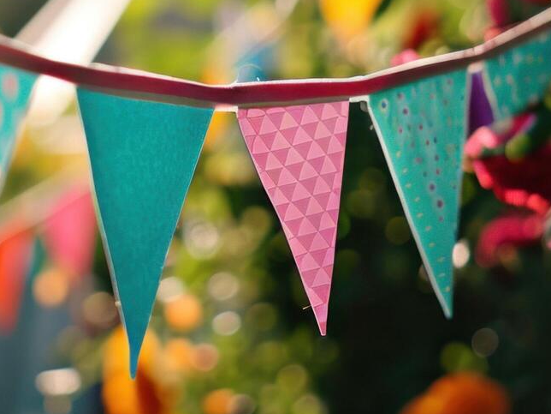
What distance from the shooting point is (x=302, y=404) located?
80.2 inches

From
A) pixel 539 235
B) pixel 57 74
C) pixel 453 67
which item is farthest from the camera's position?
pixel 539 235

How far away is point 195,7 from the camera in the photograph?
2.82 m

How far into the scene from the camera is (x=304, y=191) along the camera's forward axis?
980 millimetres

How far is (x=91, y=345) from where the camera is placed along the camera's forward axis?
2.20 metres

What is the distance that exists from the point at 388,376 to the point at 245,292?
33cm

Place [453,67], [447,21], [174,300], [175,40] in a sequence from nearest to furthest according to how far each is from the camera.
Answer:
[453,67] → [447,21] → [174,300] → [175,40]

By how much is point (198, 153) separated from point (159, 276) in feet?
0.38

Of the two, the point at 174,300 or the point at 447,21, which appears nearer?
the point at 447,21

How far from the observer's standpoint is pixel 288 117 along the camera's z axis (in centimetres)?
96

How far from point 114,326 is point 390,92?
1.36 meters

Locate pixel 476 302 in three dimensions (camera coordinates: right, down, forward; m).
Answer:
(0.35, 0.16, 1.86)

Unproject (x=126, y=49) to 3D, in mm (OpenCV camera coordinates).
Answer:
(-431, -454, 3001)

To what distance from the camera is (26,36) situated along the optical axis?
2951mm

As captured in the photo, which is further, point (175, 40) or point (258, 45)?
point (175, 40)

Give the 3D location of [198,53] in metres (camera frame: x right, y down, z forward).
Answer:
(-0.19, -0.38, 2.59)

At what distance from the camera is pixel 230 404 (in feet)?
6.70

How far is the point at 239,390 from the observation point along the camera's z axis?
2055 mm

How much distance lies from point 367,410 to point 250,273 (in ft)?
1.06

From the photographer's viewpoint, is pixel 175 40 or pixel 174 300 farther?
pixel 175 40

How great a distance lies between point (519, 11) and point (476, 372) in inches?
26.4

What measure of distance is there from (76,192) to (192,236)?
0.29 meters

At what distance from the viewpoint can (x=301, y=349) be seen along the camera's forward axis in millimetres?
1991
